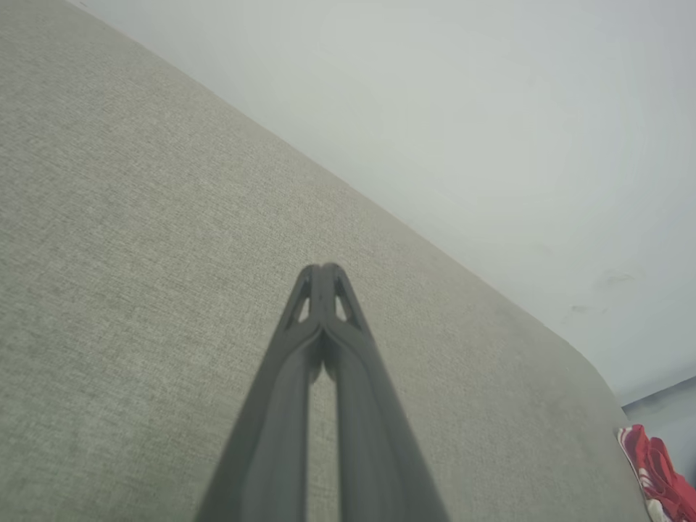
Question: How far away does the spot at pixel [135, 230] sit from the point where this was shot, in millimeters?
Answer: 209 mm

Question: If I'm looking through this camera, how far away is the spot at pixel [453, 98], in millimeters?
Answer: 570 mm

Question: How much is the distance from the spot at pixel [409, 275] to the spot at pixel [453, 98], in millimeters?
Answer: 345 mm

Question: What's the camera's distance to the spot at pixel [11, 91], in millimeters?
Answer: 216 mm

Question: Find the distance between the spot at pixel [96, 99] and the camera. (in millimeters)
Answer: 262 mm

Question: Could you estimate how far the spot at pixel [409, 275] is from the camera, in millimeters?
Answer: 393 mm

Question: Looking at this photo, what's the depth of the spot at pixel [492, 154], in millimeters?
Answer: 626 mm

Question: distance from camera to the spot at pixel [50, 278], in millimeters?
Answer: 164 mm

